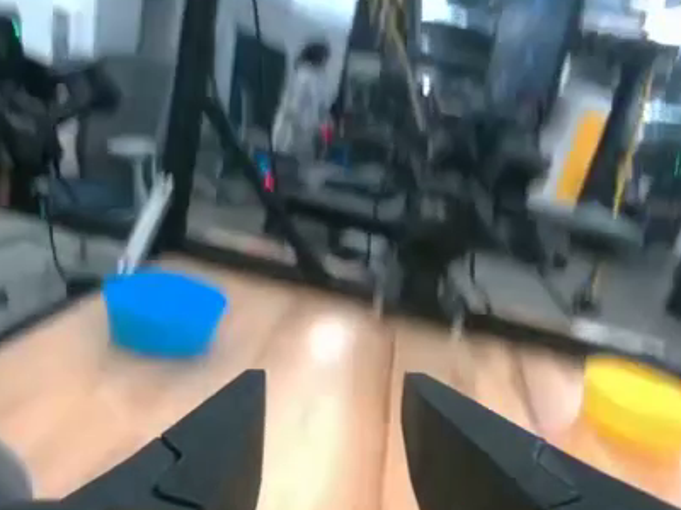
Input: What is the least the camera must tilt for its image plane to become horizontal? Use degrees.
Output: 75 degrees
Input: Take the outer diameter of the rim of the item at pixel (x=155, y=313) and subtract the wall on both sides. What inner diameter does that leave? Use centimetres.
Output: 10.4 cm
